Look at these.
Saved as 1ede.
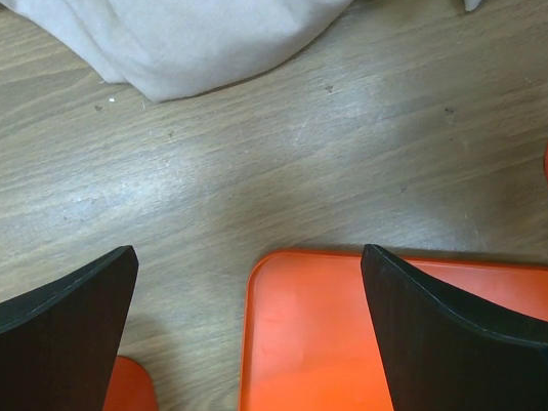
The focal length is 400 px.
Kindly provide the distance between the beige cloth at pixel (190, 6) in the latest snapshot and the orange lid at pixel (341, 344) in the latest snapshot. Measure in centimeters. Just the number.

19.5

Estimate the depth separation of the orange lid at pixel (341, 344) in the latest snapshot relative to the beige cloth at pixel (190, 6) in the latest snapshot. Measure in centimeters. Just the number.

5.2

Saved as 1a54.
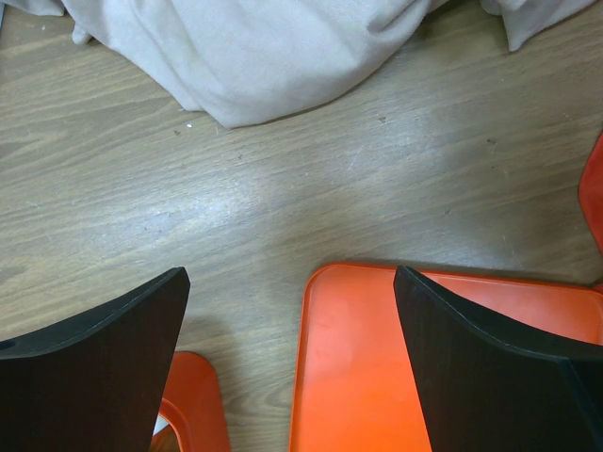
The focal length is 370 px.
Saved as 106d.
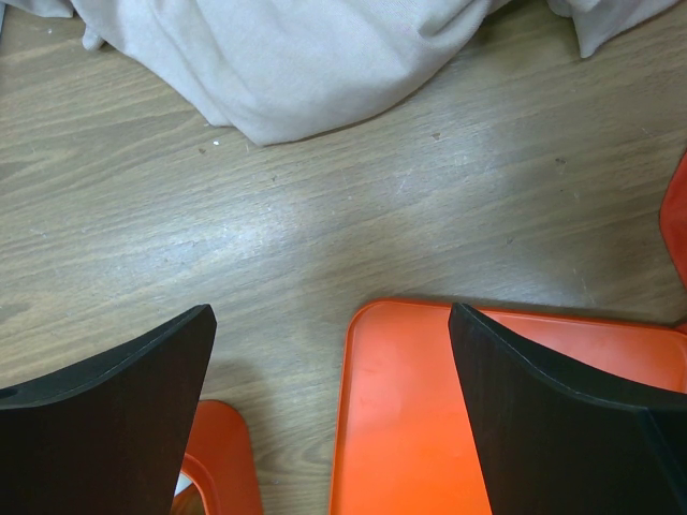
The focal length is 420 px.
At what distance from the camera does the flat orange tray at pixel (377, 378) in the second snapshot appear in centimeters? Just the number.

24.1

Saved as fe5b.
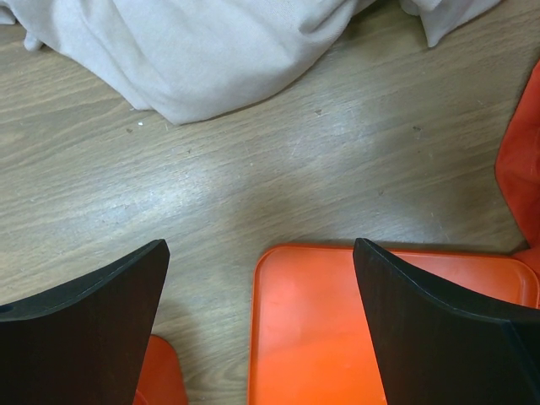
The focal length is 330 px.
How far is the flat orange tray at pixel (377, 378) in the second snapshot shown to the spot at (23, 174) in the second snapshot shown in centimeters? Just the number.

27.2

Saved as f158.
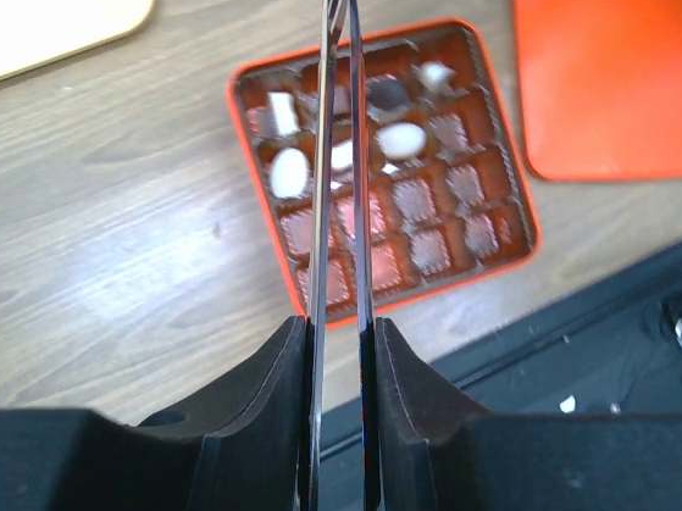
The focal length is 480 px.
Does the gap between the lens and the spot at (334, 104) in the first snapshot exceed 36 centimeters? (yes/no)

no

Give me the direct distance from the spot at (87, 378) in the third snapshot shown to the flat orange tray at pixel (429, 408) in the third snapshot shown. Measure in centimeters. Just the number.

19.5

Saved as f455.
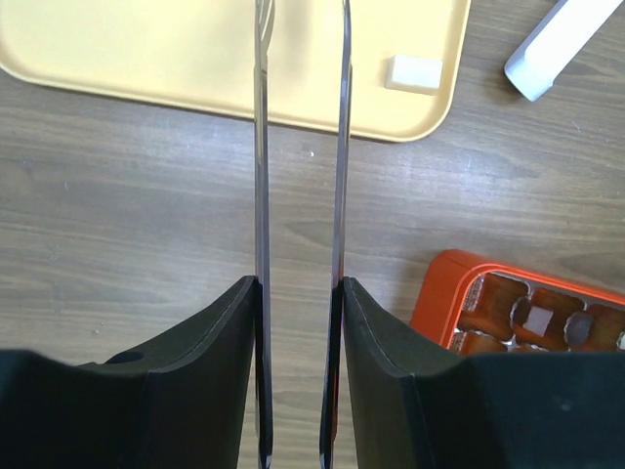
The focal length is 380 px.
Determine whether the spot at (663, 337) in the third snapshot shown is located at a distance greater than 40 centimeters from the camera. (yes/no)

no

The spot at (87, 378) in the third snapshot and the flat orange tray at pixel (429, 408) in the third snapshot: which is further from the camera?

flat orange tray at pixel (429, 408) in the third snapshot

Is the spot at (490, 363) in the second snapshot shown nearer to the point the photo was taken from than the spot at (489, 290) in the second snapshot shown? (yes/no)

yes

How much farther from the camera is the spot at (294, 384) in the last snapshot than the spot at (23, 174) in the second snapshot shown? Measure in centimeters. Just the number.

5.7

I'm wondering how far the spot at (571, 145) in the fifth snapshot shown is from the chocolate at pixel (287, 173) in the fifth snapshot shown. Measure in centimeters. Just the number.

24.7

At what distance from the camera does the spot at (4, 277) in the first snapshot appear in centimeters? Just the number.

23.2

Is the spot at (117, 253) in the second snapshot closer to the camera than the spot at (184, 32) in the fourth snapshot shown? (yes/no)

no

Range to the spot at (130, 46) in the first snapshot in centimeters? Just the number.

19.5

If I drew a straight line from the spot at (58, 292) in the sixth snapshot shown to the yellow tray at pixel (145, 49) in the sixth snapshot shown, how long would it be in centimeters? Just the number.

18.3

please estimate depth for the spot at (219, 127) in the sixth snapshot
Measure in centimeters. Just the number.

26.6

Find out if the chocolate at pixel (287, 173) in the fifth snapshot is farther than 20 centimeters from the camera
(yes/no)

yes

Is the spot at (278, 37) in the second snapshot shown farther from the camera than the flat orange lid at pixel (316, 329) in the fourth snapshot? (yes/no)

no

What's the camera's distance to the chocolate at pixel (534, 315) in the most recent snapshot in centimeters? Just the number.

26.8

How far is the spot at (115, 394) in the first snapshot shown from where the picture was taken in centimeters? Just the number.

20.3

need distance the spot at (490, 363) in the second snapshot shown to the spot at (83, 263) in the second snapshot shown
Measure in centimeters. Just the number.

25.6

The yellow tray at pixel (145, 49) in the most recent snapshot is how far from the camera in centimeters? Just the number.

25.3

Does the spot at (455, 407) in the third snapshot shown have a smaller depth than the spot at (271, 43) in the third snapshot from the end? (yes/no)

no

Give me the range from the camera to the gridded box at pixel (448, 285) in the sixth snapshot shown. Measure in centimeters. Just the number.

25.7

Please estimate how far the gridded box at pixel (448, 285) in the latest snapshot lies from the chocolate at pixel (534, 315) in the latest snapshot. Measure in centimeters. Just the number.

7.0

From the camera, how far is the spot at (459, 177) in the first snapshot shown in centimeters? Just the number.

22.4

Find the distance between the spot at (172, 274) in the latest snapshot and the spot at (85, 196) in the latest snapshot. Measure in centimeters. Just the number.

8.0

